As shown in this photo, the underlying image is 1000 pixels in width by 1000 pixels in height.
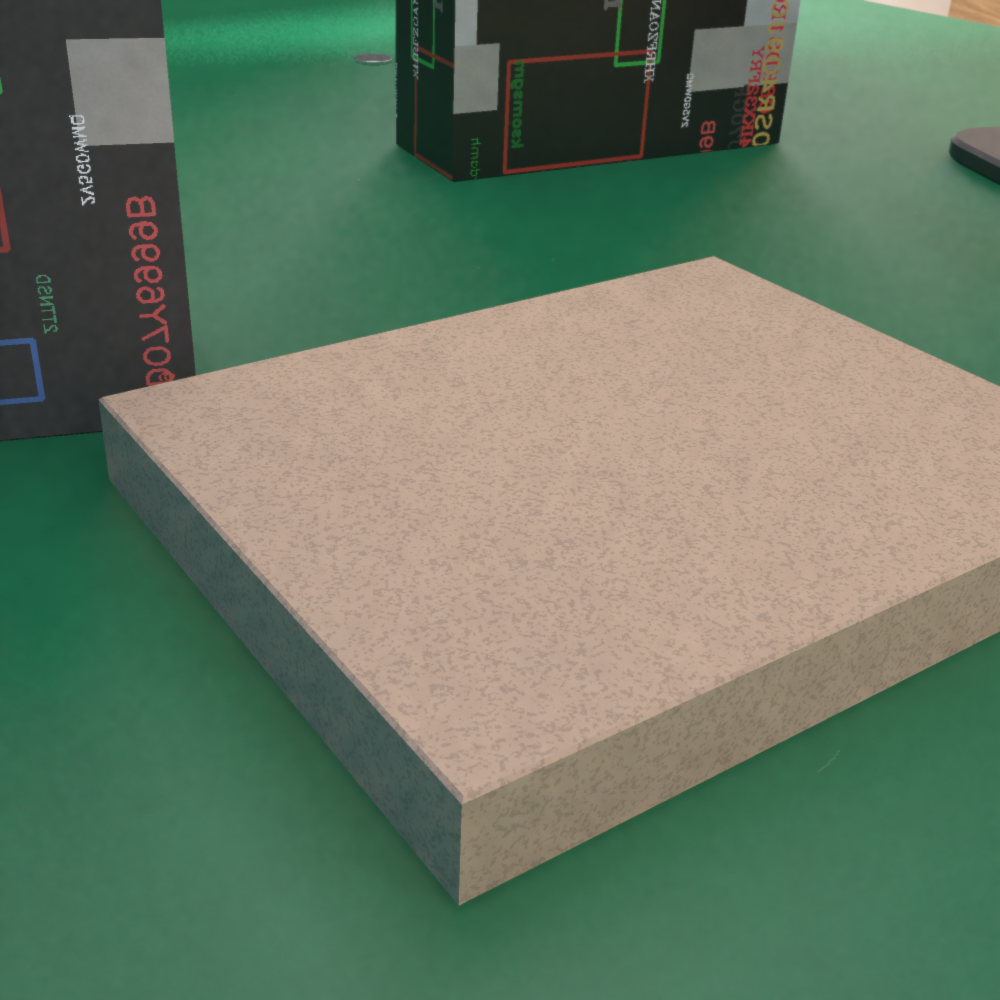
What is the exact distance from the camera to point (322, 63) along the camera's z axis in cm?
71.2

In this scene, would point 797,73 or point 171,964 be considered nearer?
point 171,964

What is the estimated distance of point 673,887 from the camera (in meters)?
0.212

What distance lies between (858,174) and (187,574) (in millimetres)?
399

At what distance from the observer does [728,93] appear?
577 mm

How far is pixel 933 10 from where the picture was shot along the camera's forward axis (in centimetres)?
404.2

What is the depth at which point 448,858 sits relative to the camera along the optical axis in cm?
20.4

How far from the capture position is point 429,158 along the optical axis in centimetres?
54.9

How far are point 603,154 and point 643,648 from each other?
1.244ft

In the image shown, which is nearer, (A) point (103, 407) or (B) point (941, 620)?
(B) point (941, 620)

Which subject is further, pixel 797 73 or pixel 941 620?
pixel 797 73

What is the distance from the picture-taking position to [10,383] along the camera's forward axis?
323mm

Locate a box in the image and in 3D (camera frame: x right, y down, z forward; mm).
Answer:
(577, 542), at (16, 9, 257)

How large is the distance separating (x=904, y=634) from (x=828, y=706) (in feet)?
0.070

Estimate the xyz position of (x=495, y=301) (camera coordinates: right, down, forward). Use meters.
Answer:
(-0.002, -0.066, 0.425)

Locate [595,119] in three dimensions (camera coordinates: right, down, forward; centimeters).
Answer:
(4.1, -16.4, 55.1)

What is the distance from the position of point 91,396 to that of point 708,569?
0.565 feet

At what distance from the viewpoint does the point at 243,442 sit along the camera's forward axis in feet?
0.941
